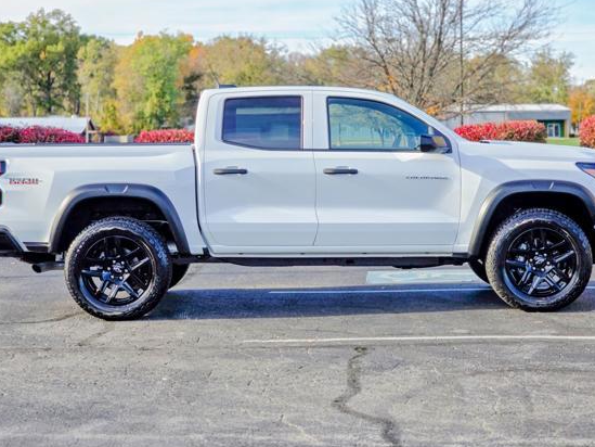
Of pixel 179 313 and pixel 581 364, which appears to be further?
pixel 179 313

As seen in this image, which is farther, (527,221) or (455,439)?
(527,221)

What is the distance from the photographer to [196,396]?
5.80 meters

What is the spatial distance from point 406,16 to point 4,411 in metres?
32.7

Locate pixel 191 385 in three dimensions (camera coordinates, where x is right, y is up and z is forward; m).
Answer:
(-0.69, -1.05, 6.06)

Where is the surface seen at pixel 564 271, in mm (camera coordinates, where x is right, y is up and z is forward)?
(2375, -430, 8320)

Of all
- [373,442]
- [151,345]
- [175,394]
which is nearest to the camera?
[373,442]

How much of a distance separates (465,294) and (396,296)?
2.29 ft

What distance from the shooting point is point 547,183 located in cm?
813

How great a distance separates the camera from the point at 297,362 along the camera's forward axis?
6.60 metres

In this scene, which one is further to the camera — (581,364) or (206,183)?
(206,183)

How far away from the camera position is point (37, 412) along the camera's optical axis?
18.2ft

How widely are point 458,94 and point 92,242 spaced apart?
30606mm

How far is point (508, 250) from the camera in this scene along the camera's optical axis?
820 centimetres

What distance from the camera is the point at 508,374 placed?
618 centimetres

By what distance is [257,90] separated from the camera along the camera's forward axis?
844cm

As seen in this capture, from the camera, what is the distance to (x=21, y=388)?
6065 mm

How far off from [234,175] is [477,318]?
2429 millimetres

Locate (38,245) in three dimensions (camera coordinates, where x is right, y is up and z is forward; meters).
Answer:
(-2.26, -0.19, 8.18)

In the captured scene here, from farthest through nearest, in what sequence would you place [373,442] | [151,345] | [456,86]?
1. [456,86]
2. [151,345]
3. [373,442]

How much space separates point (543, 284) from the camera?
826cm

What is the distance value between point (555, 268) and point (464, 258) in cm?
80

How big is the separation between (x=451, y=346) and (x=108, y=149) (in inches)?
135
